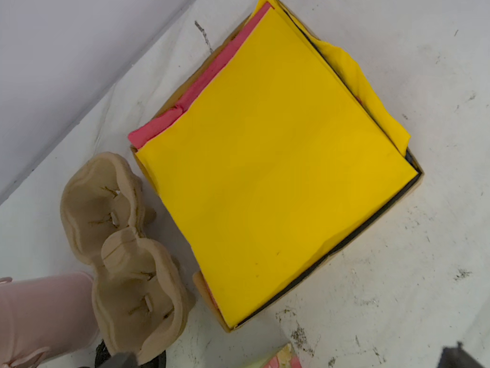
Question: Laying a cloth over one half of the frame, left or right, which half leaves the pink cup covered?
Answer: left

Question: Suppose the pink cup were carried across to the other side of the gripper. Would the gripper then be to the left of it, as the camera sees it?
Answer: yes

